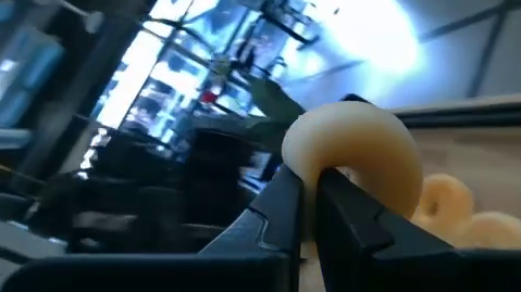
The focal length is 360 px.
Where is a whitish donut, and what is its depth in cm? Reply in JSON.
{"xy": [347, 134], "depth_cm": 9.4}
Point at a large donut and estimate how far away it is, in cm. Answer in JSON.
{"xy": [446, 204], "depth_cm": 36.0}
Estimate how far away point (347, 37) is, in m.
3.719
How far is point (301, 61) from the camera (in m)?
4.744
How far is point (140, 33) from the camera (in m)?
4.272
